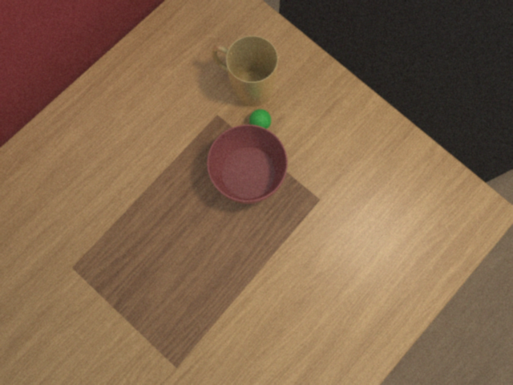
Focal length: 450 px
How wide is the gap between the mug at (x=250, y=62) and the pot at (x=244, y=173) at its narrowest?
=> About 5 cm.
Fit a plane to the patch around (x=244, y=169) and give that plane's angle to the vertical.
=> About 90°.
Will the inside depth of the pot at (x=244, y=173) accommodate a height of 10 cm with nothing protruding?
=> Nope.
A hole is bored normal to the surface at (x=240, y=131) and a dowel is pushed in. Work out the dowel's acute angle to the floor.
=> About 7°.
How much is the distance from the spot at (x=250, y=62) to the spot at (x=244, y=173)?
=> About 20 cm.
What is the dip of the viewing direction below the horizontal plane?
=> About 77°.
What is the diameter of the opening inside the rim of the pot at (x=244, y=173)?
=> About 13 cm.
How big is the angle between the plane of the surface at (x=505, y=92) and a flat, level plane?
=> About 90°.
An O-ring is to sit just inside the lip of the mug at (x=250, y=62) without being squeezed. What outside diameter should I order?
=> About 8 cm.
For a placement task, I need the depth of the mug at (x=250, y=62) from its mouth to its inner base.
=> About 11 cm.
